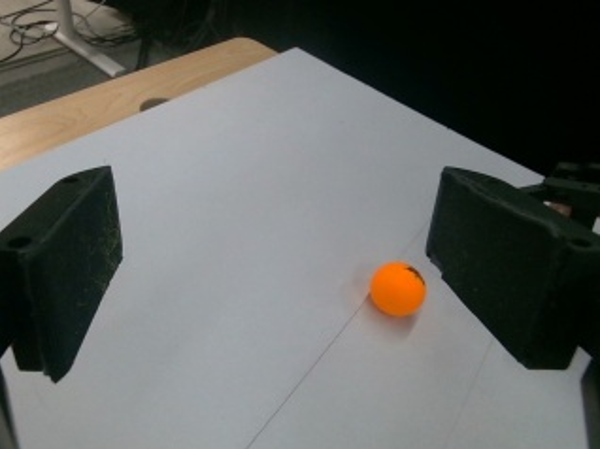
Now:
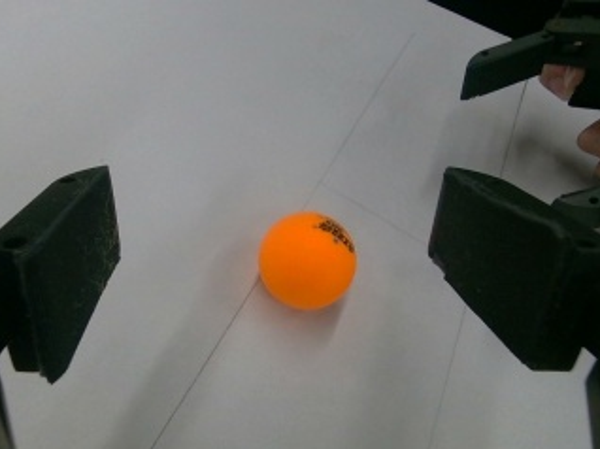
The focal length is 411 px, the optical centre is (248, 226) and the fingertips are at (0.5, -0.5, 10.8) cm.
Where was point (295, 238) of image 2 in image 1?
[392, 273]
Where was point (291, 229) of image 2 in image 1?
[390, 269]
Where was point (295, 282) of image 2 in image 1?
[392, 295]
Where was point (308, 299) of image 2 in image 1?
[397, 308]
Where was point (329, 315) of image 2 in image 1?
[409, 321]
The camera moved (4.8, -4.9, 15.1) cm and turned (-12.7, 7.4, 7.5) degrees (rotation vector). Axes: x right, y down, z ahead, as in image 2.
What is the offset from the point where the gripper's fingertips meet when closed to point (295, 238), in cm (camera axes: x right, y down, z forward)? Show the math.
Match in image 1: (392, 273)
Lens distortion: small
Corrected for the turn = (392, 273) rotated by (12.7, -7.4, -7.5) degrees = (334, 166)
Shift in y = 166 − 238 = -72 px
Pixels from centre = 166 − 226 = -60 px
Depth = (focal length × move down − pixels from centre × move ahead) / shift = (411 × (-4.9) − (-60) × 15.1) / (-72) = (-2013.9 − (-906)) / (-72) = -1107.9 / (-72) = 15.4 cm
Right of the camera = (x − centre x) × depth / focal length = (295 − 248) × 15.4 / 411 = 1.8 cm
Down from the camera = (y − centre y) × depth / focal length = (238 − 226) × 15.4 / 411 = 0.4 cm
Offset = (right, down, depth) − fingertips = (1.8, 0.4, 15.4) − (0.5, -0.5, 10.8) = (1.3, 0.9, 4.6) cm
Between the fingers? no
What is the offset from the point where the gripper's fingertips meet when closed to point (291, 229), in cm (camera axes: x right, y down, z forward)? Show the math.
Match in image 1: (390, 269)
Lens distortion: small
Corrected for the turn = (390, 269) rotated by (12.7, -7.4, -7.5) degrees = (332, 163)
Shift in y = 163 − 229 = -66 px
Pixels from centre = 163 − 226 = -63 px
Depth = (focal length × move down − pixels from centre × move ahead) / shift = (411 × (-4.9) − (-63) × 15.1) / (-66) = (-2013.9 − (-951.3)) / (-66) = -1062.6 / (-66) = 16.1 cm
Right of the camera = (x − centre x) × depth / focal length = (291 − 248) × 16.1 / 411 = 1.7 cm
Down from the camera = (y − centre y) × depth / focal length = (229 − 226) × 16.1 / 411 = 0.1 cm
Offset = (right, down, depth) − fingertips = (1.7, 0.1, 16.1) − (0.5, -0.5, 10.8) = (1.2, 0.6, 5.3) cm
Between the fingers? no
